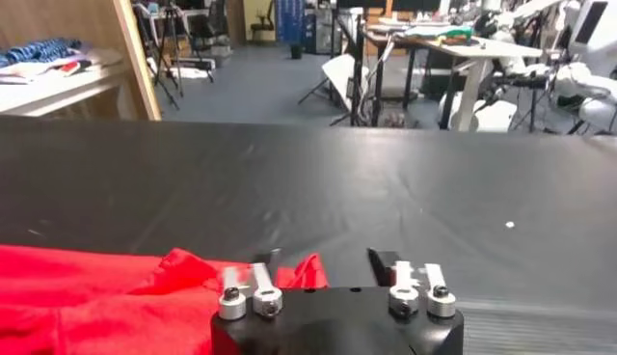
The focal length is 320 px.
1. depth from camera for point [472, 44]
Measure in m. Roughly is fine.
1.4 m
2. depth from camera for point [330, 97]
Measure in m. Roughly is fine.
3.3 m
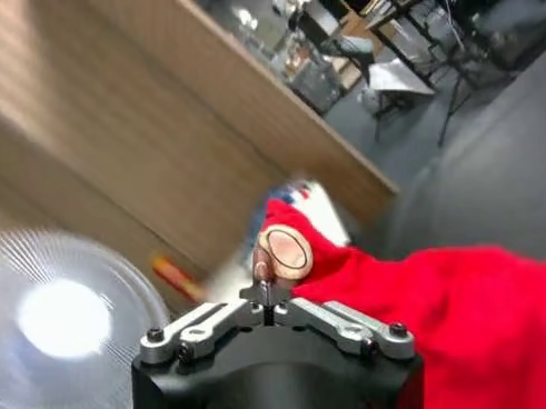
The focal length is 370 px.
3. depth from camera for point [544, 236]
Measure in m. Roughly is fine.
0.3 m
4. depth from camera for point [179, 58]
Measure in m. Roughly is fine.
1.1 m
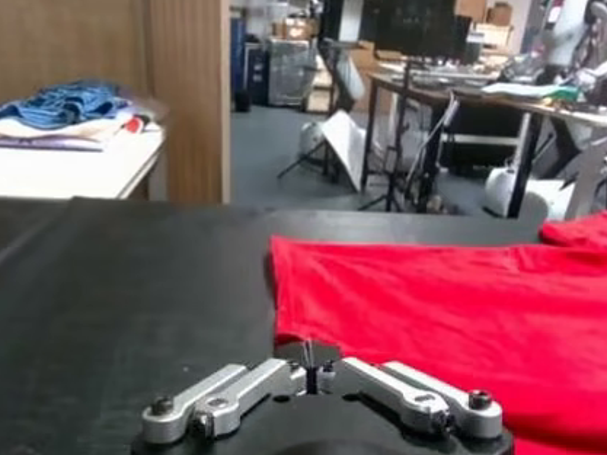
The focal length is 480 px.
5. depth from camera for point [462, 250]
Measure in m. Roughly is fine.
0.5 m
6. depth from camera for point [278, 31]
Measure in m. Roughly is fine.
6.1 m
